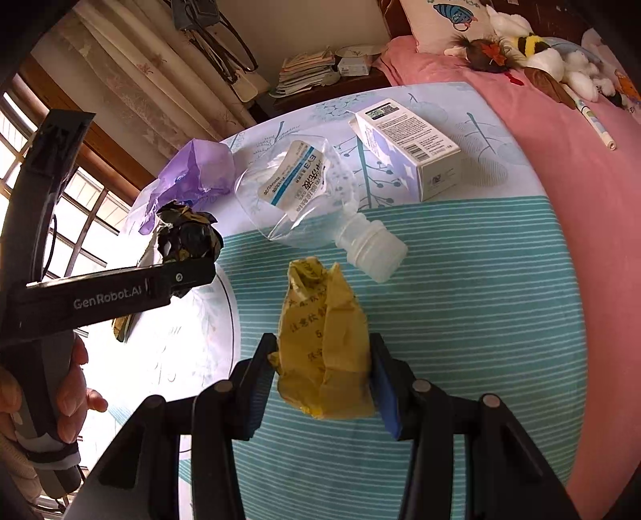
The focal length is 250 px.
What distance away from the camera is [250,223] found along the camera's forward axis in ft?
0.679

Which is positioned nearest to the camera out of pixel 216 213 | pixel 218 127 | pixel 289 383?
pixel 289 383

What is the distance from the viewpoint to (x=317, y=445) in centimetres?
11.4

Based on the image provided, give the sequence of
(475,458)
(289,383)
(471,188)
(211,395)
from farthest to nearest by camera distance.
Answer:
1. (471,188)
2. (289,383)
3. (211,395)
4. (475,458)

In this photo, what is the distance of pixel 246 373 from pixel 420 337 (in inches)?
3.46

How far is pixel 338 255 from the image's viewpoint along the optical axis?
159mm

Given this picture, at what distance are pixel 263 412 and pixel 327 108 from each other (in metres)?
0.310

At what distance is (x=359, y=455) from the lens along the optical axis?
0.339ft

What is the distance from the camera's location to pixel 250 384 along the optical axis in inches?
3.11

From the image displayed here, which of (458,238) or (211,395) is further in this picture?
(458,238)

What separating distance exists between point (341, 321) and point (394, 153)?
11.4cm

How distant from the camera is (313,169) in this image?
15.0cm

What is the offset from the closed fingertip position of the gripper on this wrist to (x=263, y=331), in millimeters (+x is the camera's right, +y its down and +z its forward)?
(-40, 1, 28)

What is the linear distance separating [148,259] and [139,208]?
21.2 centimetres

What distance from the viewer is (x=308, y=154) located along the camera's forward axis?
0.145 metres

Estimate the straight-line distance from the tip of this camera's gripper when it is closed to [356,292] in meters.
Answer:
0.036

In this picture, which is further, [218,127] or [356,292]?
[218,127]

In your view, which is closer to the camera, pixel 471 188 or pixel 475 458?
pixel 475 458

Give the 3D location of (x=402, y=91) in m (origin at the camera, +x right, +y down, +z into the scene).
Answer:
(0.096, -0.219, 0.218)

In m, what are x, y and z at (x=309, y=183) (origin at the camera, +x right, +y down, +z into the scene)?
(-0.007, -0.060, 0.151)

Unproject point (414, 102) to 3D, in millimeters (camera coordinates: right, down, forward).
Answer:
(100, -186, 201)

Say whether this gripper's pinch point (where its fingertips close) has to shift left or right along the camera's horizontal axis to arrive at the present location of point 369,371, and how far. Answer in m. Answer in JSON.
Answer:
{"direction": "right", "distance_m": 0.019}

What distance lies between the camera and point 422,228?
14.3 centimetres

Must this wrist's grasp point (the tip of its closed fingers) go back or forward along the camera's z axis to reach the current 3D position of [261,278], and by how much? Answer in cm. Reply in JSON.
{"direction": "forward", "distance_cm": 4.7}

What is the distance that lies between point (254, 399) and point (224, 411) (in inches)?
0.53

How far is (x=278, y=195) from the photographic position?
15.7cm

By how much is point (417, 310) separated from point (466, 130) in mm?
170
